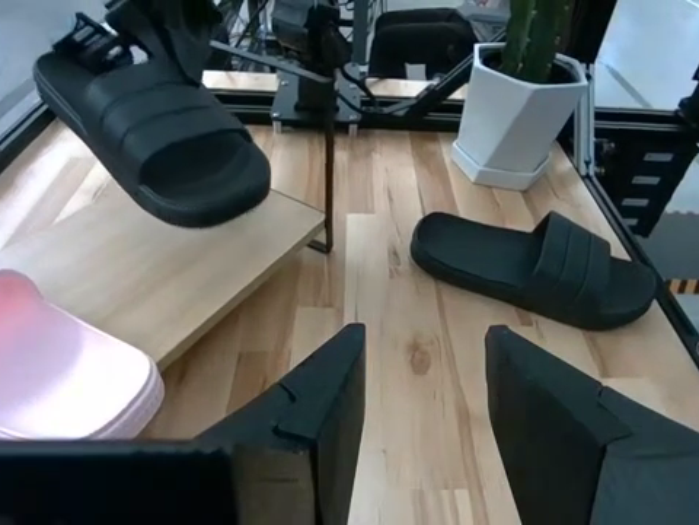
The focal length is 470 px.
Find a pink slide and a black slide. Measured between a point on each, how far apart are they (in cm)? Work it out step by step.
Pink slide: pixel (28, 378), depth ~ 28.2 cm
Black slide: pixel (546, 269), depth ~ 43.4 cm
Offset across the image ~ 36.9 cm
Depth offset = 43.4 - 28.2 = 15.2 cm
Distance = sqrt(offset across the image**2 + depth offset**2) = sqrt(36.9**2 + 15.2**2) = 39.9 cm
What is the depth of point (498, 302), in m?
0.470
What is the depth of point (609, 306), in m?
0.438
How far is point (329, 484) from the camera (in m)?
0.068
